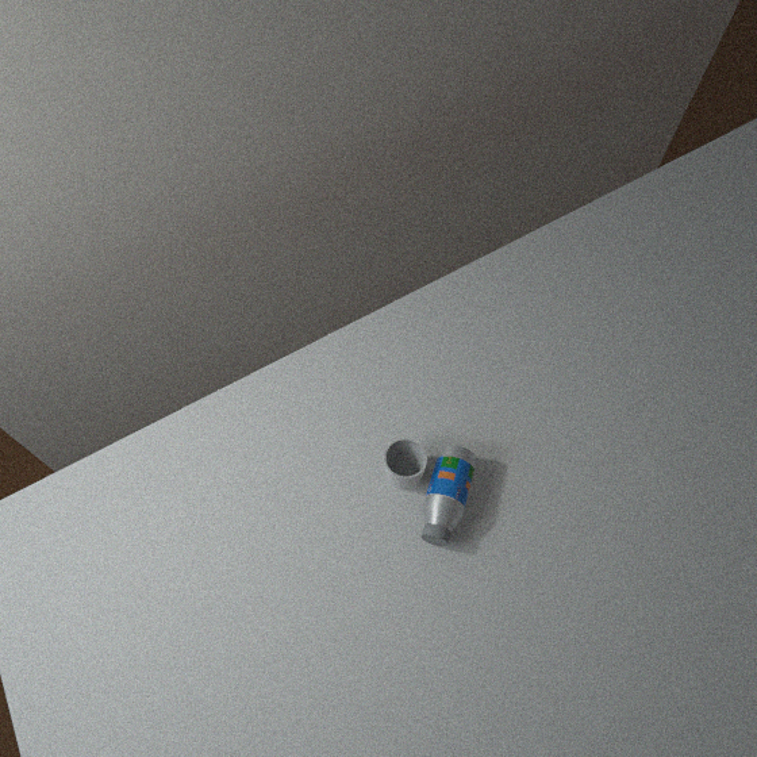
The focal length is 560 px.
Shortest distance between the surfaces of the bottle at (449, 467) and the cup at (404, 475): 1.0 centimeters
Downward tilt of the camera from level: 57 deg
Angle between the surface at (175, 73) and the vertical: 0 deg
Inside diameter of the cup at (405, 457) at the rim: 4.4 centimeters
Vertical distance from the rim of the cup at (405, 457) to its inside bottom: 4.5 centimeters
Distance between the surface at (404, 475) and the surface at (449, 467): 6.3 centimeters
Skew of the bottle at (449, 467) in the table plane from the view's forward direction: 18 deg
